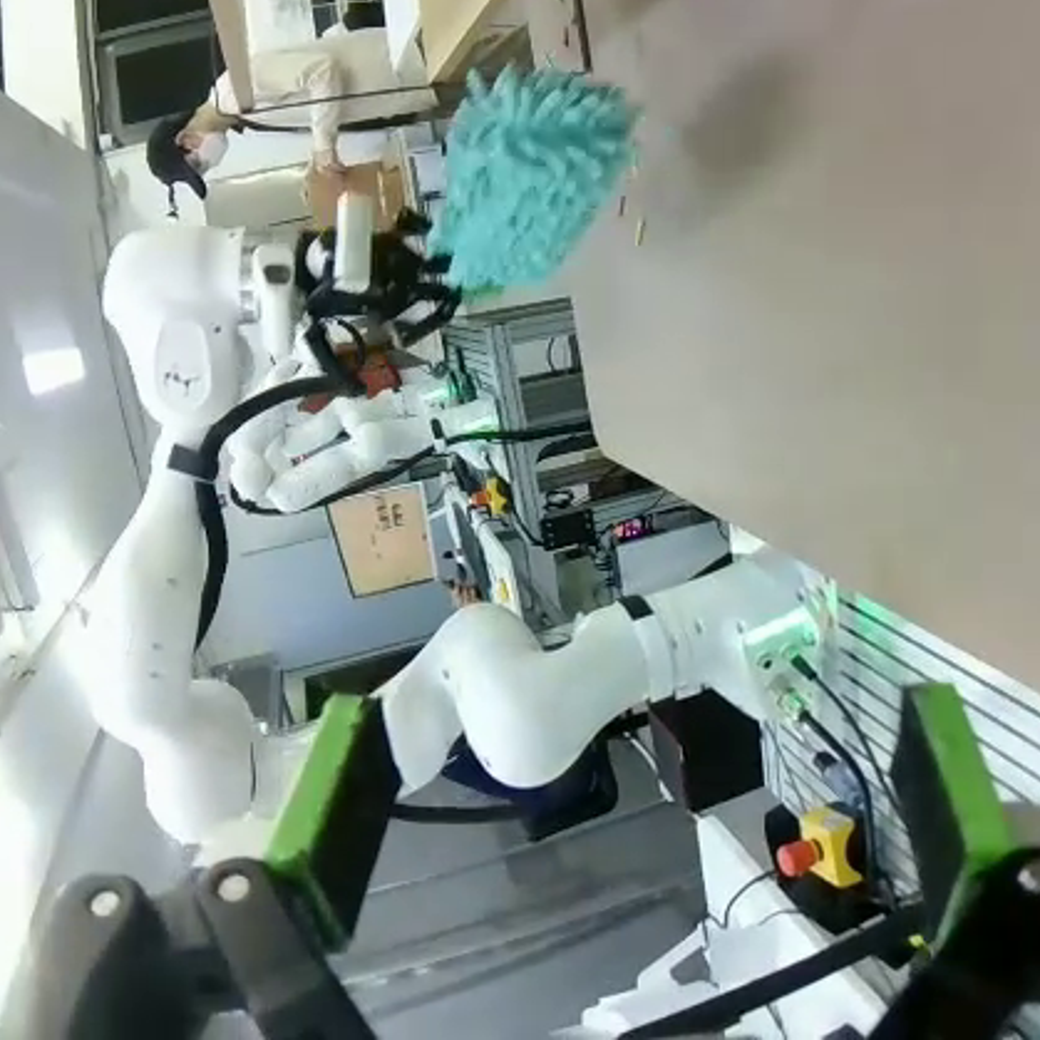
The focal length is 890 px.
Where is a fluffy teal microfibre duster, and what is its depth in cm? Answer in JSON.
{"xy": [539, 145], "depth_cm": 50.2}
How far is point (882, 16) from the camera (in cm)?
42.3
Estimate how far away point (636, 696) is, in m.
0.904
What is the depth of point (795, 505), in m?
0.652
